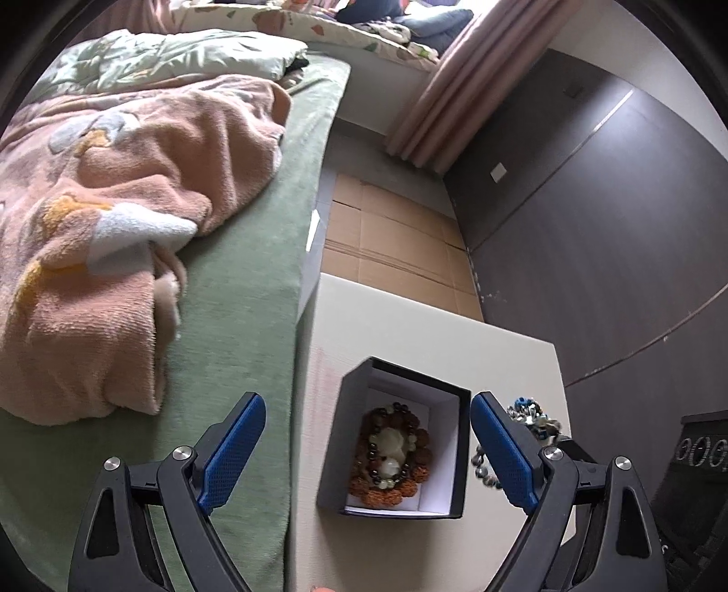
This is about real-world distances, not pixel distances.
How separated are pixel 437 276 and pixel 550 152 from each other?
0.753 meters

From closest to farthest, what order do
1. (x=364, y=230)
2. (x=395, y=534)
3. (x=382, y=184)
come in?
1. (x=395, y=534)
2. (x=364, y=230)
3. (x=382, y=184)

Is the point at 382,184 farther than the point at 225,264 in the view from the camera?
Yes

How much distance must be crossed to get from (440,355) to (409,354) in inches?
1.77

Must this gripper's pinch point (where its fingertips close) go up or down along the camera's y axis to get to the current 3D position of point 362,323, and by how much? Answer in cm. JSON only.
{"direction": "up", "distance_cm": 2.8}

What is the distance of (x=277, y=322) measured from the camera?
25.2cm

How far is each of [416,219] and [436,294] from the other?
1.382ft

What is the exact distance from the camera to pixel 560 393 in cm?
38.8

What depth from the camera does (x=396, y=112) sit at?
126.4 centimetres

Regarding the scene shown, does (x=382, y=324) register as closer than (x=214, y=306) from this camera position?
No

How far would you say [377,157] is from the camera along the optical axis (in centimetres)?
140.2

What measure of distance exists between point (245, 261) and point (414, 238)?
98.9 cm

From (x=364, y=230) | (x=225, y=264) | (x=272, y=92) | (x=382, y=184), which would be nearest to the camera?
(x=225, y=264)

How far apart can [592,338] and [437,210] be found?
39.87 inches

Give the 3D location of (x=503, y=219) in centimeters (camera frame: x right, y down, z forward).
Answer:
(60.2, -42.7, 107.2)

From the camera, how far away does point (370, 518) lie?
7.69 inches

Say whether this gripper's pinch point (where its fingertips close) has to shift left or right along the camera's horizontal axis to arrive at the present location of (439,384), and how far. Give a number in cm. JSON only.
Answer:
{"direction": "right", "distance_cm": 6.2}

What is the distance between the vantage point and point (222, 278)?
9.52 inches

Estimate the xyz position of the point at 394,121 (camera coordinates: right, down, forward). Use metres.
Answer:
(0.159, -1.085, 1.283)

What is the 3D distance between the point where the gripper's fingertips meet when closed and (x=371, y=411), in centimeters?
11.3

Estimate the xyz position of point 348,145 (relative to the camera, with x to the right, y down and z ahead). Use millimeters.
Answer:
(-98, -939, 1338)

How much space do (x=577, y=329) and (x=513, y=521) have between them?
2.204ft

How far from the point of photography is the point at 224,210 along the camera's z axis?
25.5cm

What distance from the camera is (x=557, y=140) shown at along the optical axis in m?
0.783

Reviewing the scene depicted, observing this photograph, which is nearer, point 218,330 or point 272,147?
point 218,330

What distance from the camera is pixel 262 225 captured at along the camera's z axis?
29.4 cm

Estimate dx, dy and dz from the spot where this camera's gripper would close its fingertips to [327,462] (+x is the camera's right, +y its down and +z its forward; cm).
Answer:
(-3.0, 7.9, 6.7)
